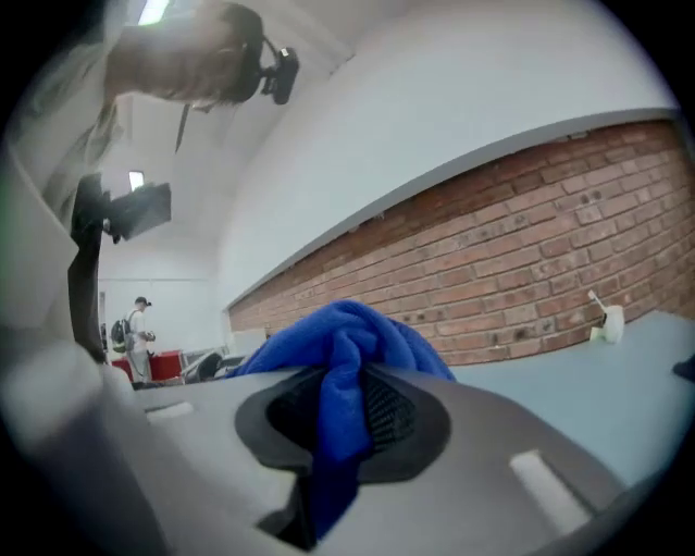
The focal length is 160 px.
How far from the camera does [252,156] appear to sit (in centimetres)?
167.8

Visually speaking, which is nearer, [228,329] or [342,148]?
[342,148]

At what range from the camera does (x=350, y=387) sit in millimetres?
93

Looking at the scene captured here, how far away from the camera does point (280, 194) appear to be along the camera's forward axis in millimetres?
1069

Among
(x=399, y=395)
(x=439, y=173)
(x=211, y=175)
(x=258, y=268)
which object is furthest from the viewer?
(x=211, y=175)

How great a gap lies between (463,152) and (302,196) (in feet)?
2.64

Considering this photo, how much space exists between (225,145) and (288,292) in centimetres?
204.5

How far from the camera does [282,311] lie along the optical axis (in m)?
1.33

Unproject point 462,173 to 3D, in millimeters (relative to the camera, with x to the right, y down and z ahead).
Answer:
(433, -394, 480)

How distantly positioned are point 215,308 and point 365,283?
3424 millimetres

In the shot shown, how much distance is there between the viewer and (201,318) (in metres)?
2.51

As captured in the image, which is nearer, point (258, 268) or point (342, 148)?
point (342, 148)

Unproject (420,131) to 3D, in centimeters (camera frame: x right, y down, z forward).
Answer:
(25.6, -51.9, 43.5)

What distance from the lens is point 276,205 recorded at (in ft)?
3.60

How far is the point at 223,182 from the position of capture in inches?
76.13

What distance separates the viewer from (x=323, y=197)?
2.483 feet

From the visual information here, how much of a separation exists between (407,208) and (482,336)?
57.0 cm

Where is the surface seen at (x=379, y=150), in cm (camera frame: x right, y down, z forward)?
(12.4, -50.3, 54.7)

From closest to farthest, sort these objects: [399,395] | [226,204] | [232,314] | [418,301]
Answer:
[399,395] < [418,301] < [226,204] < [232,314]

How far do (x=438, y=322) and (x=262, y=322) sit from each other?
1702 mm

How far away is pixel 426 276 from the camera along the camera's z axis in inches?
23.33

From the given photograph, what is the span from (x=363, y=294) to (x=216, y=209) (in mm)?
3238

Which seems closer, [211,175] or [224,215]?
[211,175]
